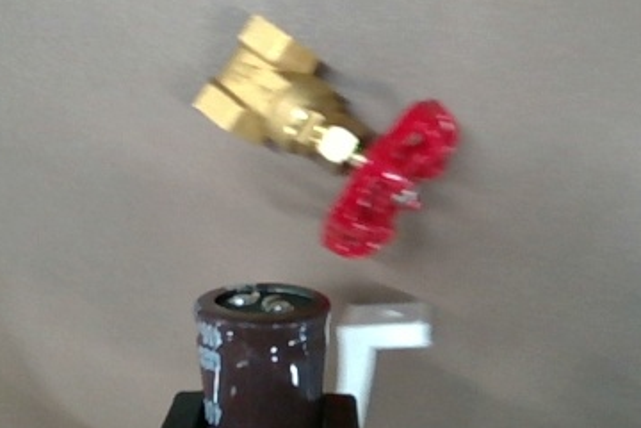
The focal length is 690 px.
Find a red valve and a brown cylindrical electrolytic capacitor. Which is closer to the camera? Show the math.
Red valve: pixel (413, 152), depth ≈ 18.2 cm
Brown cylindrical electrolytic capacitor: pixel (259, 330), depth ≈ 13.9 cm
Depths: 13.9 < 18.2
Answer: brown cylindrical electrolytic capacitor
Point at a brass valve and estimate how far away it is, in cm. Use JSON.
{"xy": [271, 95], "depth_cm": 20.2}
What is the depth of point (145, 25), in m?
0.23
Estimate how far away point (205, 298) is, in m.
0.15
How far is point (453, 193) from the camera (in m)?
0.22
